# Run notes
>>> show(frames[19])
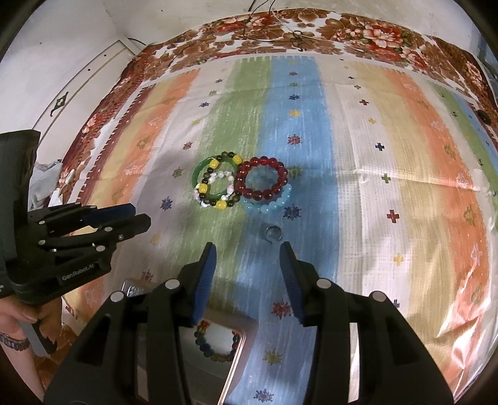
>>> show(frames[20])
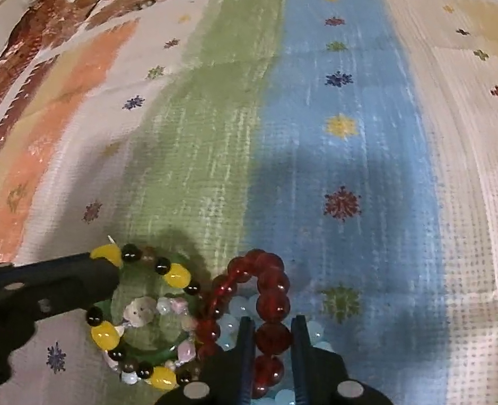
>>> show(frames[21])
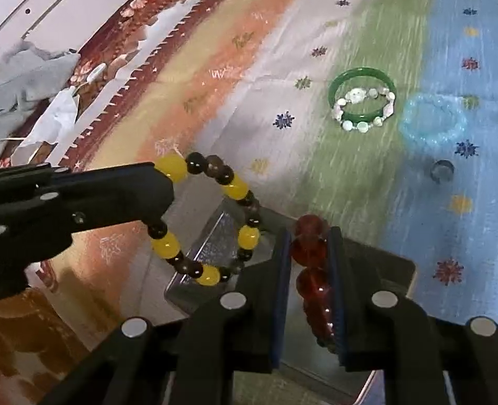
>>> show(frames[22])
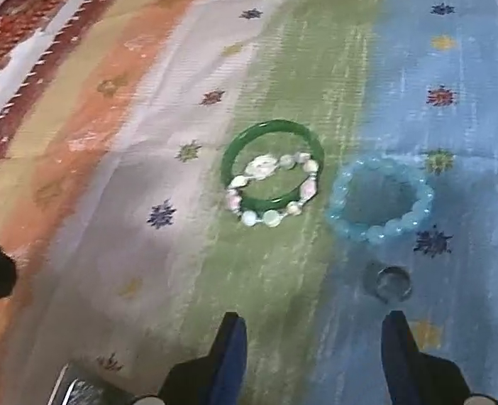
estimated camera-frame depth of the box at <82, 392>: 199mm
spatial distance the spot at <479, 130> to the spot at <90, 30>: 515mm
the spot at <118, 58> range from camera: 469mm
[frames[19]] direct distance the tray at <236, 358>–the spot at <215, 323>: 36mm
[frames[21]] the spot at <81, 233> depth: 372mm
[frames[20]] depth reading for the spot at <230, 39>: 326mm
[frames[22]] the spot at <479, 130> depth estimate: 268mm
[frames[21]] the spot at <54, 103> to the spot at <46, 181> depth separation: 449mm
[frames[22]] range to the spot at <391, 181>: 272mm
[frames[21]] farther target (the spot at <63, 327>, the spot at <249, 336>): The spot at <63, 327>
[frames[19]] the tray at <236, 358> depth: 116mm
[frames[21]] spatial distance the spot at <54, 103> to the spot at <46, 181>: 588mm
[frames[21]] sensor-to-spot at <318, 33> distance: 388mm
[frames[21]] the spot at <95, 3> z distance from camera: 768mm
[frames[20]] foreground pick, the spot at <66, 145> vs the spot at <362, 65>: The spot at <362, 65>
